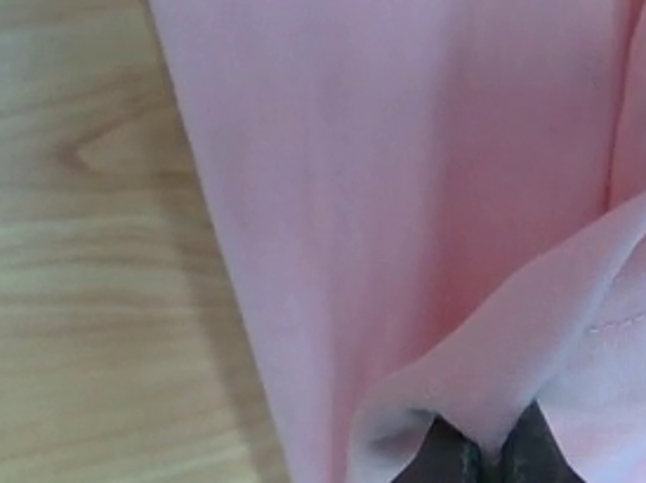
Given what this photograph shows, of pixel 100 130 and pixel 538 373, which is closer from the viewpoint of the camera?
pixel 538 373

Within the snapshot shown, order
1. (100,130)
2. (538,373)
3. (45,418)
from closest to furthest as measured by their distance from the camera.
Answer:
(538,373), (100,130), (45,418)

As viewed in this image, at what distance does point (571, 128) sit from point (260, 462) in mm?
114

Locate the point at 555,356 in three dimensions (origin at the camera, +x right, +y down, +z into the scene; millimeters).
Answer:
(34, 17, 130)

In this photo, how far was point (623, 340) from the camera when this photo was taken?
0.468 ft

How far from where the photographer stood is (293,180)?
8.13 inches

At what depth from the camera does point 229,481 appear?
23.7 cm

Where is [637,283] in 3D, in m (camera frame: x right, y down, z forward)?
(0.051, 0.007, 0.144)

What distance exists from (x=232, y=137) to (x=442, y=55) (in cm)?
4.8

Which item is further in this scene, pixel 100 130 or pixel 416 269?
pixel 416 269

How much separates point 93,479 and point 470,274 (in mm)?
102

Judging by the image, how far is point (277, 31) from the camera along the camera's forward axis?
0.192m

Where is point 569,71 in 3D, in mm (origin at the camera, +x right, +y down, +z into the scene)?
(57, -39, 208)

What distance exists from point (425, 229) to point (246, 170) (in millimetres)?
44

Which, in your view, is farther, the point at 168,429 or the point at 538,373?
the point at 168,429

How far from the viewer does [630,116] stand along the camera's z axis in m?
0.209

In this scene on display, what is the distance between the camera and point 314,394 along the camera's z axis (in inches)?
9.09

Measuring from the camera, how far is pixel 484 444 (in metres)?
0.112

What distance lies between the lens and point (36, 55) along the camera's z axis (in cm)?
18.7

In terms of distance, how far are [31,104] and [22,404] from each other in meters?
0.068

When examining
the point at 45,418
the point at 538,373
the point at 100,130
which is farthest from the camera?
the point at 45,418

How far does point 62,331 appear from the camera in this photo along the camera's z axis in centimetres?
21.1
